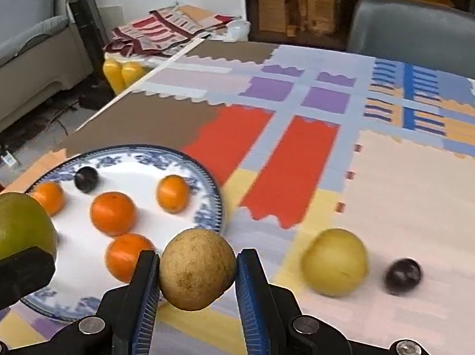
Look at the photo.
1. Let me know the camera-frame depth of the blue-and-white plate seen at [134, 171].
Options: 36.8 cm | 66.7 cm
36.8 cm
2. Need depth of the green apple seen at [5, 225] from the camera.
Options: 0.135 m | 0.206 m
0.135 m
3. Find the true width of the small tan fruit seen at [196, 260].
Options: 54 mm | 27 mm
27 mm
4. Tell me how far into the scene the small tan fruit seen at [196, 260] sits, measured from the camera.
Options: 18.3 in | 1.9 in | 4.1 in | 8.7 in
4.1 in
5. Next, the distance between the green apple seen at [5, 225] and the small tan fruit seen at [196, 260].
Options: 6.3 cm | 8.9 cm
8.9 cm
